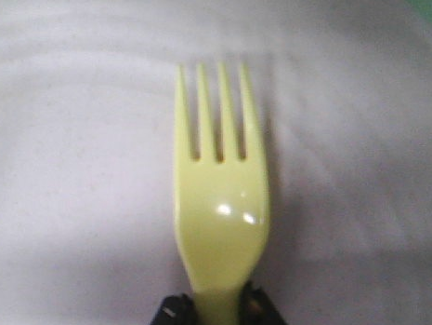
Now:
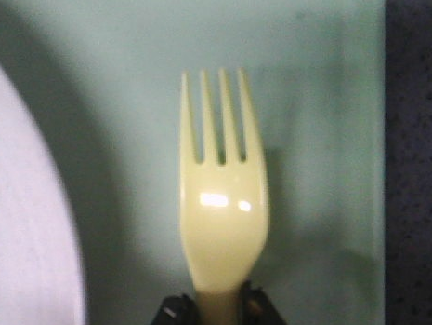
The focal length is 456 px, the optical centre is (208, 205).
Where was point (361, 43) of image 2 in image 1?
out of view
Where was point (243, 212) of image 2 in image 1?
moved
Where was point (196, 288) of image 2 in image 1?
moved
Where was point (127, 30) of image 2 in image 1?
out of view
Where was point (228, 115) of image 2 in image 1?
moved
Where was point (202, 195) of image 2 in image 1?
moved
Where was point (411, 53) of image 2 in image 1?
out of view
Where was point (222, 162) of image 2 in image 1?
moved
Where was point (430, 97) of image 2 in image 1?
out of view
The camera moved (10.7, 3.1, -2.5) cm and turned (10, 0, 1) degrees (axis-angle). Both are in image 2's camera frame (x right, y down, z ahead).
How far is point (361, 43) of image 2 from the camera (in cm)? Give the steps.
Match in image 1: out of view, so can't triangulate
Depth by eye ≈ 13.3 cm
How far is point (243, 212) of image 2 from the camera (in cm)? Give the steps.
Match in image 1: it moved, so can't triangulate
Depth by eye ≈ 11.4 cm
